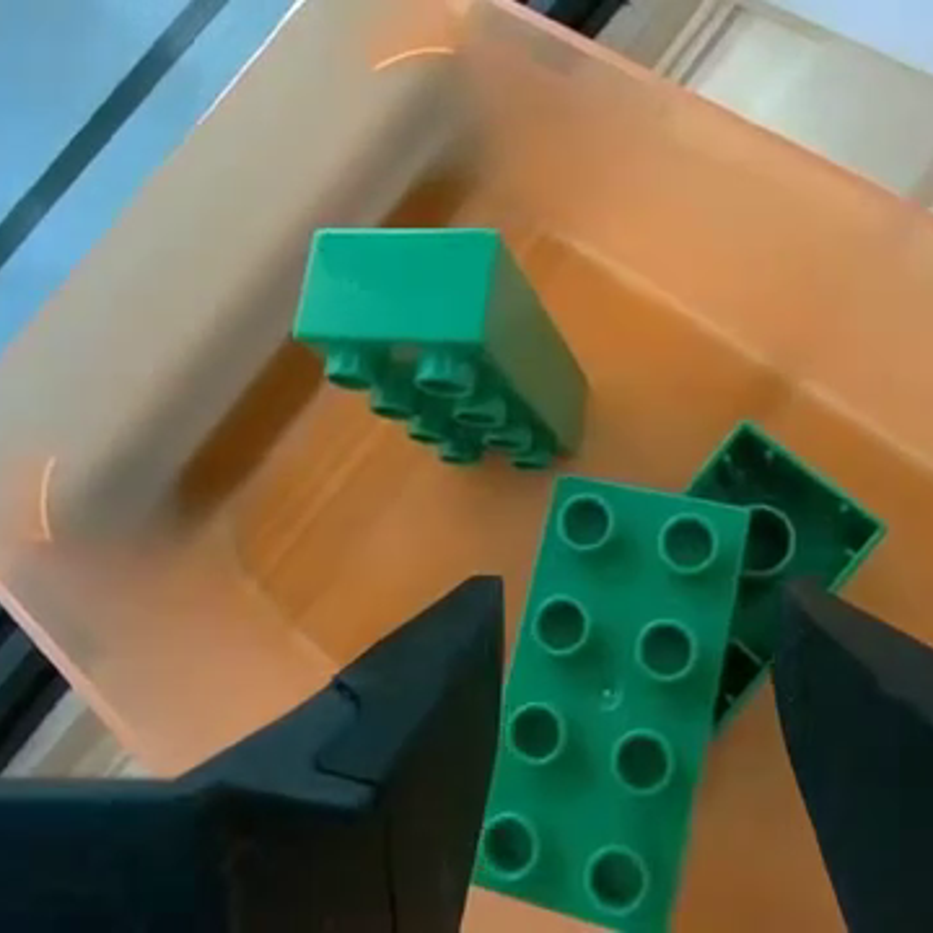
Query: Say someone nudges the green block at (x=607, y=701) straight toward the middle of the picture. Would it slide right or left?
Result: left
Query: Between the orange tub at (x=206, y=390) and the image centre, which has the smaller pixel x-coordinate, the object or the centre?
Result: the object
Query: Would rotating the camera to the left push the green block at (x=607, y=701) further from the centre of view?
Result: yes
